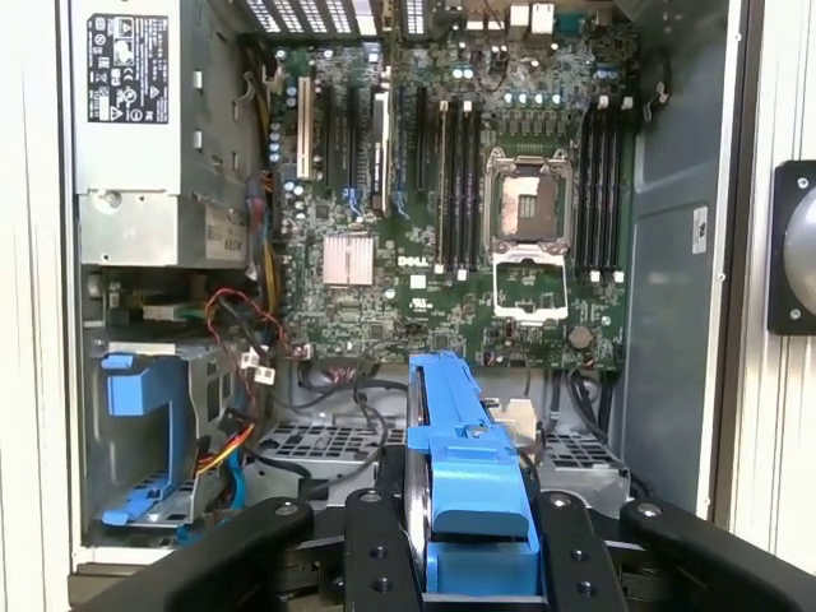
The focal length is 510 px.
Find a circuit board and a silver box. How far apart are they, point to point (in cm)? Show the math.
Circuit board: pixel (403, 222), depth ≈ 44.9 cm
Silver box: pixel (160, 168), depth ≈ 30.7 cm
Offset in the image plane ≈ 14.9 cm
Depth offset = 44.9 - 30.7 = 14.2 cm
Straight-line distance = √(offset in the image plane² + depth offset²) = √(14.9² + 14.2²) = 20.6 cm
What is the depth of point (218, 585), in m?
0.086
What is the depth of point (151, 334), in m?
0.344
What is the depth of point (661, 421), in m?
0.379
